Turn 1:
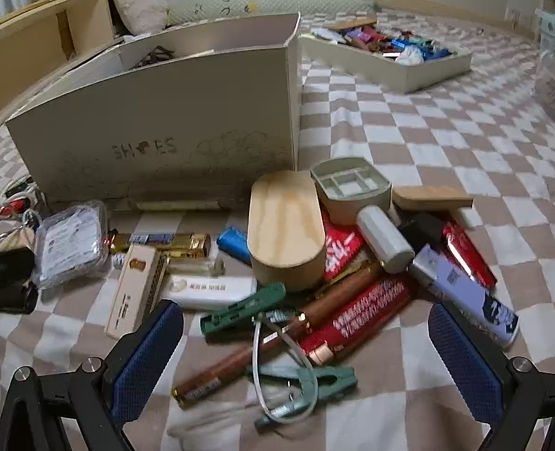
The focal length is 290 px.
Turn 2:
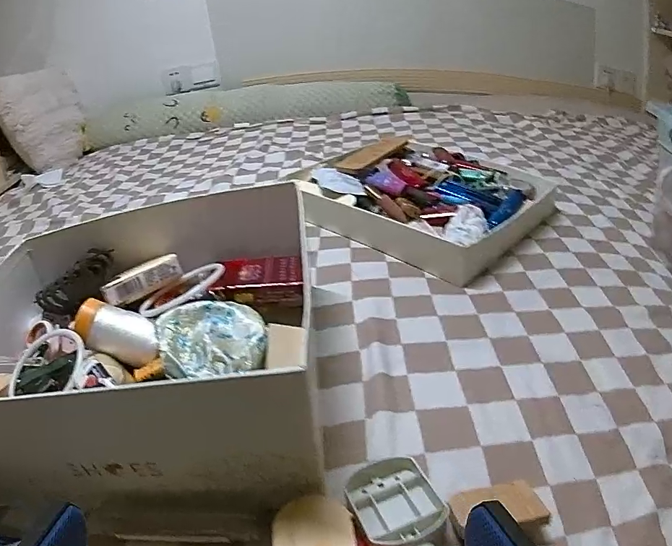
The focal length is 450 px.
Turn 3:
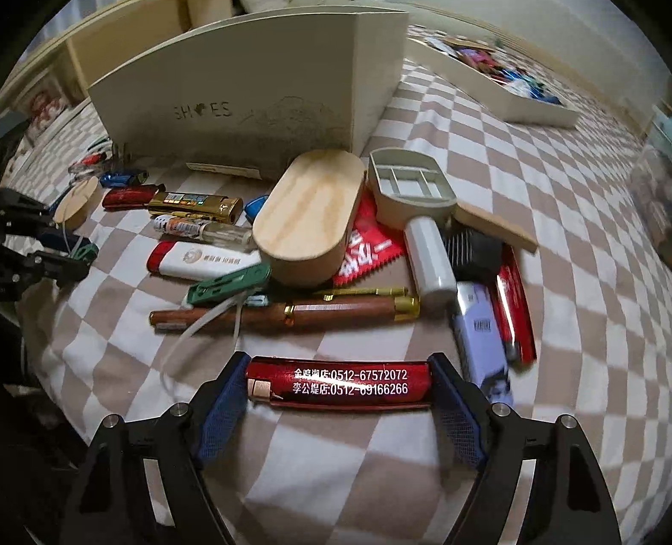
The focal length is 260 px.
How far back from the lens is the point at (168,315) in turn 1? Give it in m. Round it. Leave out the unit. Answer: 0.10
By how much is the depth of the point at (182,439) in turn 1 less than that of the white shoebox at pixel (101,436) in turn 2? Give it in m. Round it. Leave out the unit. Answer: 0.09
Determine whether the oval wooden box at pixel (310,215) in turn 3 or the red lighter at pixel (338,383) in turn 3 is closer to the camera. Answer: red lighter
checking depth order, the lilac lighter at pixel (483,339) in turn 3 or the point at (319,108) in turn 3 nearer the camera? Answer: lilac lighter at pixel (483,339) in turn 3
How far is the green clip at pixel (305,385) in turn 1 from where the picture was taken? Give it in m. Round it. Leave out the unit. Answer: 0.12
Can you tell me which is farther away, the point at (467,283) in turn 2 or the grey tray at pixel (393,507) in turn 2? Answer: point at (467,283) in turn 2
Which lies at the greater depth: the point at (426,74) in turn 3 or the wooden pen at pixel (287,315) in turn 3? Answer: point at (426,74) in turn 3
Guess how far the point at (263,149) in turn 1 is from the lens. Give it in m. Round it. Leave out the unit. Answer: 0.20
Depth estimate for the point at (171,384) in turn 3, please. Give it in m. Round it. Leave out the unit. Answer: 0.10
